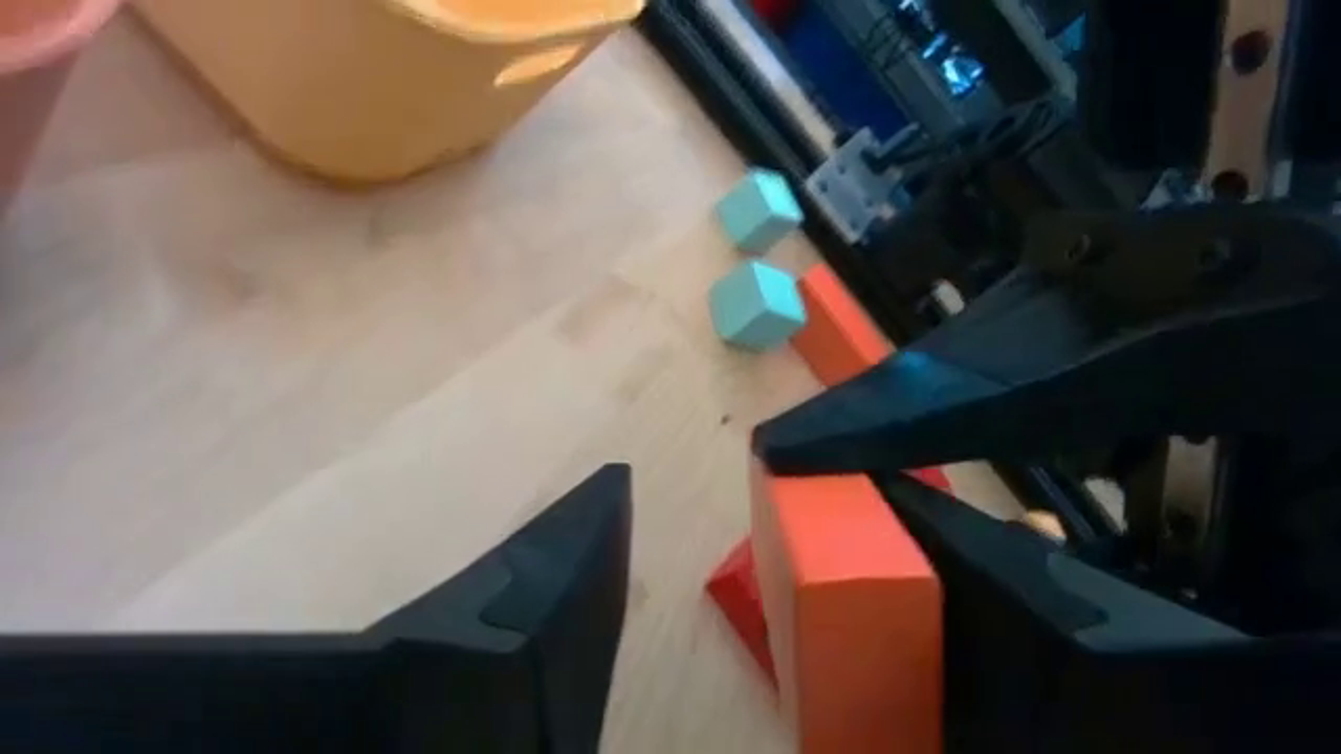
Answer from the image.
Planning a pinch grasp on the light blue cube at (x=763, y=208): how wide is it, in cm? Somewhere near 4.4 centimeters.
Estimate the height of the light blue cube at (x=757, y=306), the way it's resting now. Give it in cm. It stands 3.0 centimeters high.
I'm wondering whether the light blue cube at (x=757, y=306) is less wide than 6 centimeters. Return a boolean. True
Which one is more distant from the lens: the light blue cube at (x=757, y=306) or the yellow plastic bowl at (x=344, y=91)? The light blue cube, by depth.
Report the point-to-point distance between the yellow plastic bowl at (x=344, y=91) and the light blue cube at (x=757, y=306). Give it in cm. Straight line: 18.3 centimeters.
